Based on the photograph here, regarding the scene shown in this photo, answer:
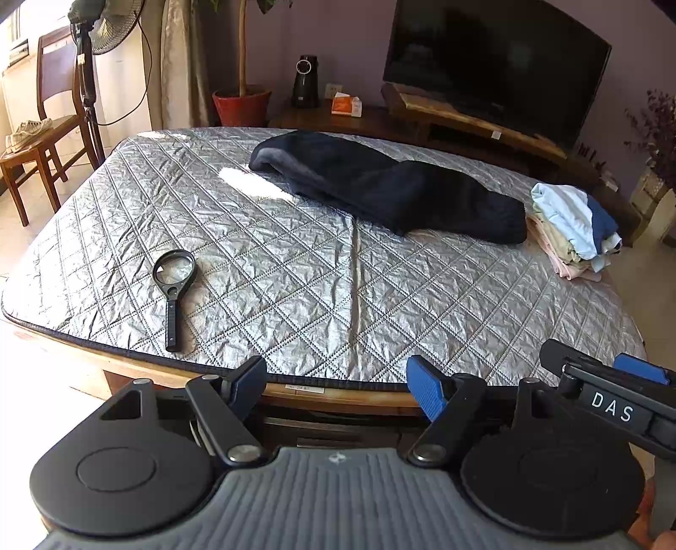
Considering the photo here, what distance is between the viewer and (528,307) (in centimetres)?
43.5

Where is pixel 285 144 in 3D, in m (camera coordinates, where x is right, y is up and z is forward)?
(-0.100, 0.282, 0.577)

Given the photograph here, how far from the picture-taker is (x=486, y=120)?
1116mm

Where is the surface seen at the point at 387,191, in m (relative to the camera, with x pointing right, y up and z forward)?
(0.089, 0.164, 0.522)

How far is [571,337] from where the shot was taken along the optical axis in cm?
40.4

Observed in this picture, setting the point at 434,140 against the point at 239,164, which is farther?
the point at 434,140

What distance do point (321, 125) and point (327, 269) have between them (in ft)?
3.01

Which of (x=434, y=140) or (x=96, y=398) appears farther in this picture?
(x=434, y=140)

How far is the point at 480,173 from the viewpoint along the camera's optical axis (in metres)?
0.72

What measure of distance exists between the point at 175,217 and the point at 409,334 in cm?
41.7

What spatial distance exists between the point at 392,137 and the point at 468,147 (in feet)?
1.07

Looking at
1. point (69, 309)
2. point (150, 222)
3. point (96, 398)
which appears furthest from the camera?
point (96, 398)

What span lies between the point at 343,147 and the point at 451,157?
0.32m

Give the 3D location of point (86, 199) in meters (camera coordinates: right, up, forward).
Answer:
(-0.534, 0.189, 0.500)

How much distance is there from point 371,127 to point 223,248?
3.209 feet

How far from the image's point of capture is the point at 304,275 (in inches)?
16.75

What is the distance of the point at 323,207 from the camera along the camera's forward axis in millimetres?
530

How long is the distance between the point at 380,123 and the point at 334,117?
196 millimetres

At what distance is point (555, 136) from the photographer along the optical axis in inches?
46.24

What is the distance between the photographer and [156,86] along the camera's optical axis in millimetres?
980

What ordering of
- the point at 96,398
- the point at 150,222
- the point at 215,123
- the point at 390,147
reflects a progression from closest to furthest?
the point at 150,222
the point at 96,398
the point at 390,147
the point at 215,123

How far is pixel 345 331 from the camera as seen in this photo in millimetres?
374
